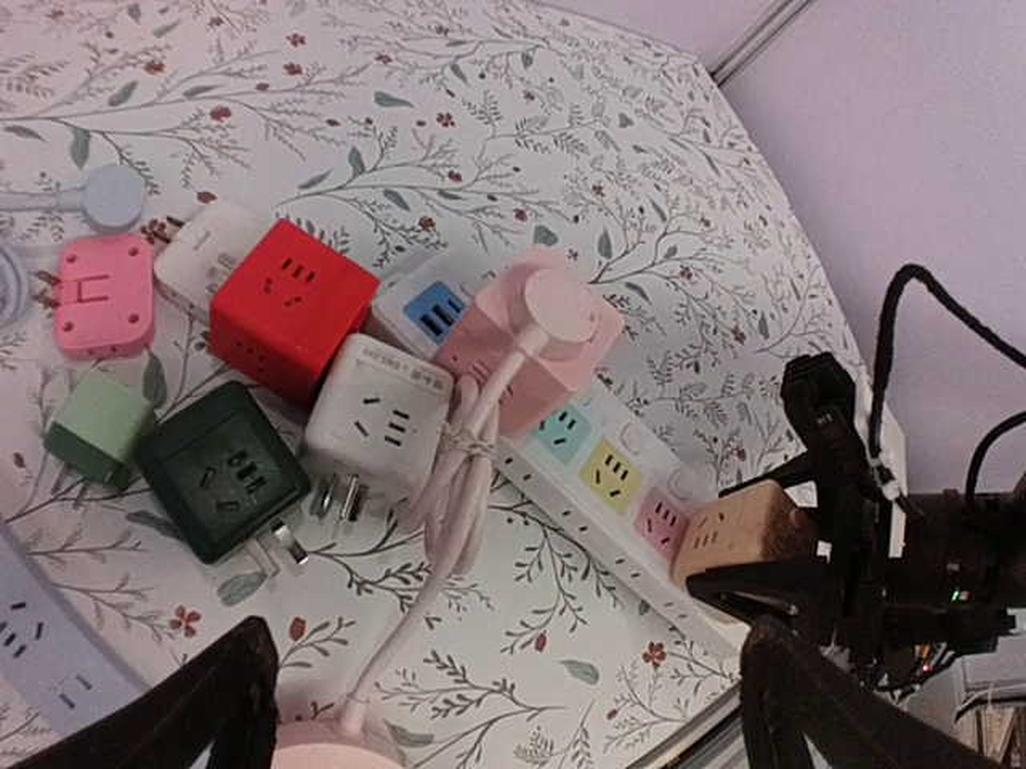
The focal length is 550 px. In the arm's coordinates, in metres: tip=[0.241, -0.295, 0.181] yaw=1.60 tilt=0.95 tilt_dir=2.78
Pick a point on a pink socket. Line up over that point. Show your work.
Pink socket: pixel (105, 292)
Spot straight below the gripper: (331, 618)
Error right in the picture ≈ -0.142 m
Error up in the picture ≈ 0.138 m
Picture right, in the arm's axes = (cos(yaw), sin(yaw)) = (cos(1.60), sin(1.60)) = (-0.029, 1.000)
Picture up, in the arm's axes = (-sin(yaw), cos(yaw)) = (-1.000, -0.029)
Move = error right × picture right + error up × picture up = -0.142 × (-0.029, 1.000) + 0.138 × (-1.000, -0.029) = (-0.134, -0.146) m
New position = tip + move = (0.241, -0.295) + (-0.134, -0.146) = (0.107, -0.441) m
Distance to move = √((-0.134)² + (-0.146)²) = 0.198 m
Lined up to begin with (within 0.02 m)? 0.198 ≥ 0.02, so no
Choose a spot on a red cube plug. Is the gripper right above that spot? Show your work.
Red cube plug: pixel (297, 297)
Spot straight below the gripper: (331, 618)
Error right in the picture ≈ -0.041 m
Error up in the picture ≈ 0.134 m
Picture right, in the arm's axes = (cos(yaw), sin(yaw)) = (cos(1.60), sin(1.60)) = (-0.029, 1.000)
Picture up, in the arm's axes = (-sin(yaw), cos(yaw)) = (-1.000, -0.029)
Move = error right × picture right + error up × picture up = -0.041 × (-0.029, 1.000) + 0.134 × (-1.000, -0.029) = (-0.133, -0.045) m
New position = tip + move = (0.241, -0.295) + (-0.133, -0.045) = (0.108, -0.340) m
Distance to move = √((-0.133)² + (-0.045)²) = 0.140 m
Lined up (within 0.02 m)? 0.140 ≥ 0.02, so no
